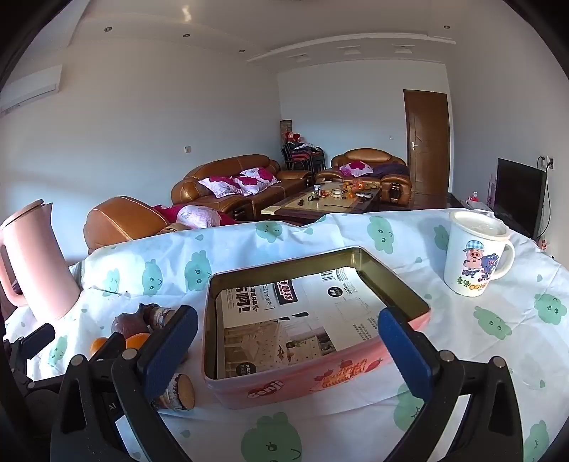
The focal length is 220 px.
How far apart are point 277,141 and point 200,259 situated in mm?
4445

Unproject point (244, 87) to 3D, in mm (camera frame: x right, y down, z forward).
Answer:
(-769, -2825, 3119)

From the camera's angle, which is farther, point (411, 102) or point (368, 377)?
point (411, 102)

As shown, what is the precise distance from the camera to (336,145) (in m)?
4.022

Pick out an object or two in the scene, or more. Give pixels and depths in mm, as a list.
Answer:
- pink tin box (320,382): 147 mm
- oranges (137,340): 153 mm
- white cartoon mug (474,254): 193 mm

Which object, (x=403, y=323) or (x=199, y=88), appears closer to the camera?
(x=403, y=323)

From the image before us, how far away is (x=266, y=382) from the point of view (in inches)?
5.16

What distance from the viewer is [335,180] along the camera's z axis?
3360mm

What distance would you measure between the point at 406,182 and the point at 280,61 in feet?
10.852

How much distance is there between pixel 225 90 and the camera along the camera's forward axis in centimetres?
279.4

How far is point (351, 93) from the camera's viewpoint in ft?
11.279

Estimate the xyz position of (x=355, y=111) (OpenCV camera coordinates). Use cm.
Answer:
(134.8, -264.3, 357.0)

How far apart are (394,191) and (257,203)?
2061 mm

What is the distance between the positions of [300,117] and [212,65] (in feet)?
7.256

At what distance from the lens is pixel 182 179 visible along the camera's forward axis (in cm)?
253.3

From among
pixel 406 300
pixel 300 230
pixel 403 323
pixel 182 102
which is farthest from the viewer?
pixel 182 102

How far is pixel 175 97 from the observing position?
2.108m

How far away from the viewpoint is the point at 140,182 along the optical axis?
6.616 ft
